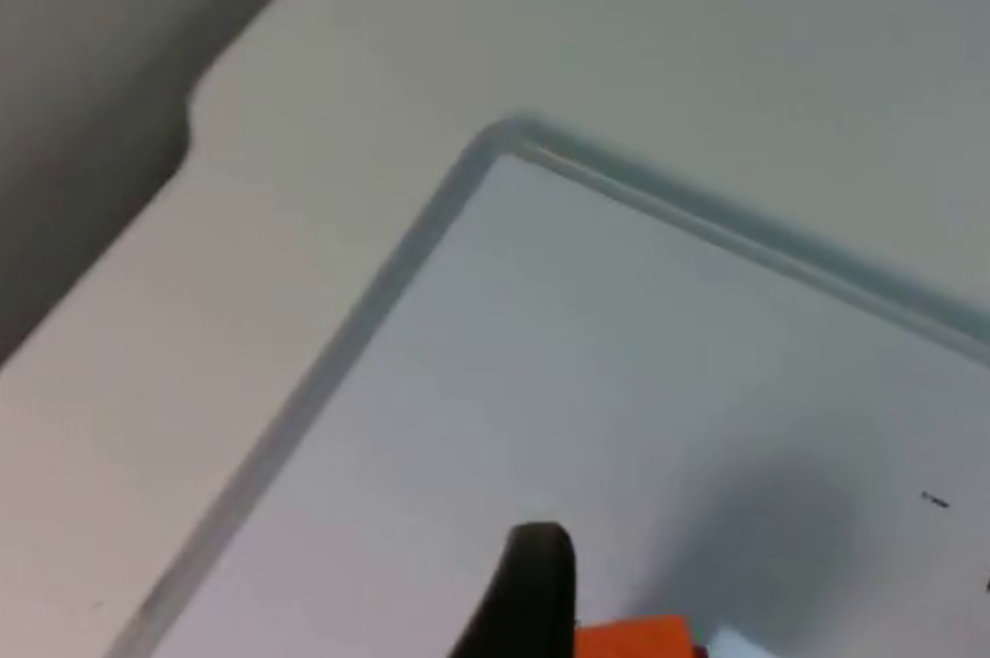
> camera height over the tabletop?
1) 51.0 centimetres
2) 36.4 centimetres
1) 51.0 centimetres
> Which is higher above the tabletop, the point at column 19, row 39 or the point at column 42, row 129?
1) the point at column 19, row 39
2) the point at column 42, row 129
1) the point at column 19, row 39
